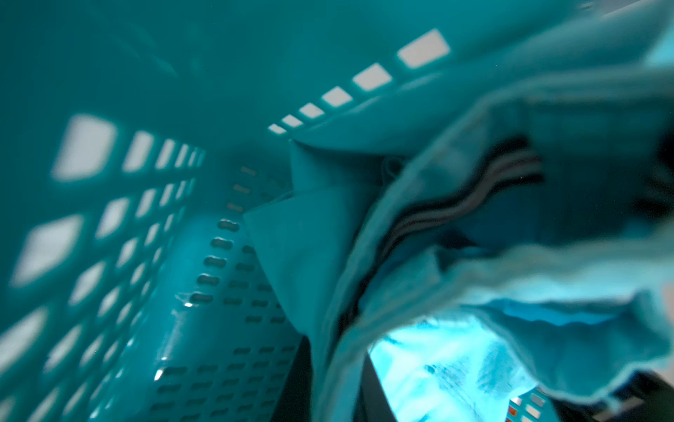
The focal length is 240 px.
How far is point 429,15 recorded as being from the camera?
48 mm

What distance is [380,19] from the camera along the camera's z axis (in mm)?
49

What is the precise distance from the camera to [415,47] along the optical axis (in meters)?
0.053

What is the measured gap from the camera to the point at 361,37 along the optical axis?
0.171ft

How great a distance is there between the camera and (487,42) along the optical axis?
5.1 cm

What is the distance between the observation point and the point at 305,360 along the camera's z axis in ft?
0.250

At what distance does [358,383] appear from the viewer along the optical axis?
66 mm

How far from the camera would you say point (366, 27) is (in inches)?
1.99

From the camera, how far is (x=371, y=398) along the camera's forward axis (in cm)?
6.2
